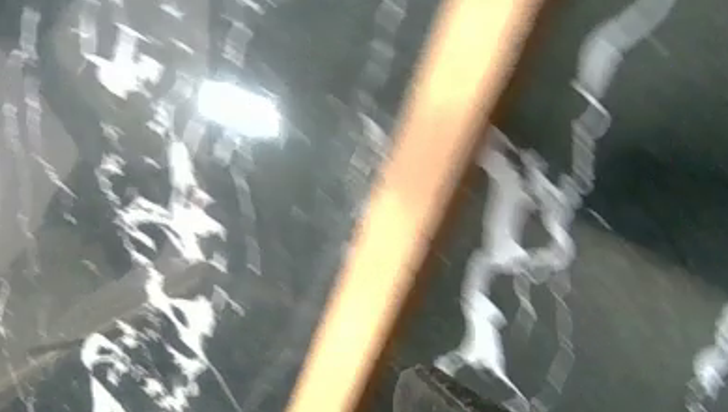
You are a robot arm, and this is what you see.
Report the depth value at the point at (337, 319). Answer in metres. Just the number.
0.222
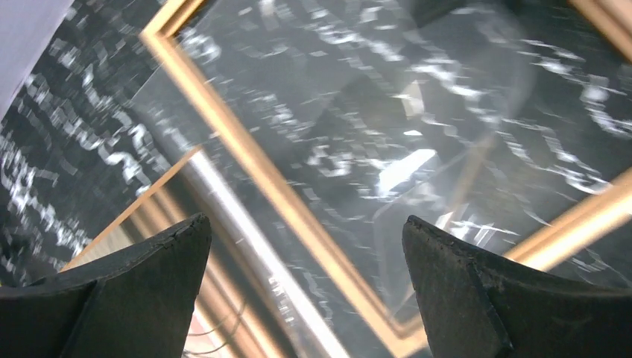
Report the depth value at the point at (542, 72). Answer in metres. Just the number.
0.279
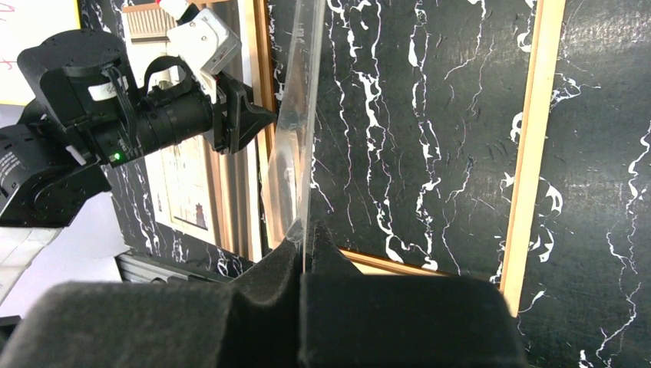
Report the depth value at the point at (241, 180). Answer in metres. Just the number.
0.524
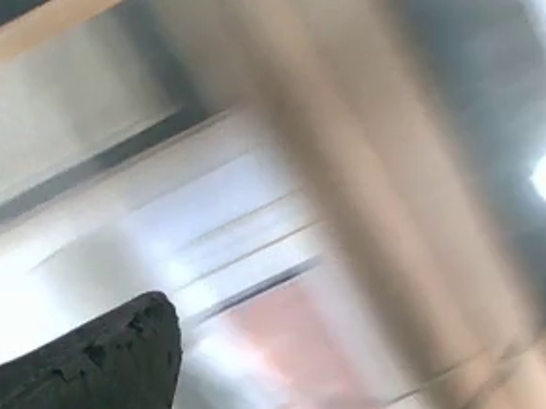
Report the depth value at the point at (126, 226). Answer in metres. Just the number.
0.295
